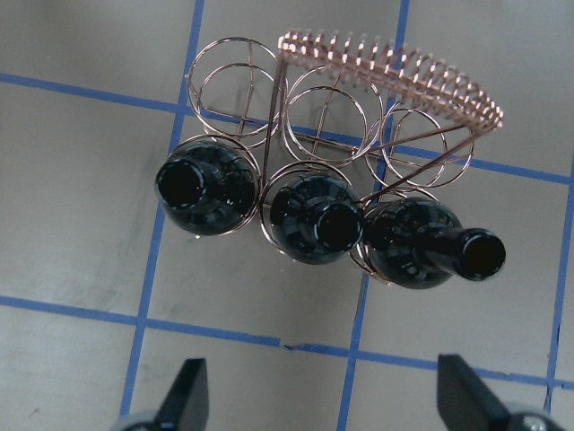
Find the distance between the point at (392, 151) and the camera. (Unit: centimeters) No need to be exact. 48 cm
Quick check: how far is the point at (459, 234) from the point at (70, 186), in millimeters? 406 mm
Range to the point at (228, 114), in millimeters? 466 mm
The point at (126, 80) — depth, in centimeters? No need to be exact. 46 cm
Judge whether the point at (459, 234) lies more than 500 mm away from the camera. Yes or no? no
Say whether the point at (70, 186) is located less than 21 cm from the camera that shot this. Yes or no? no
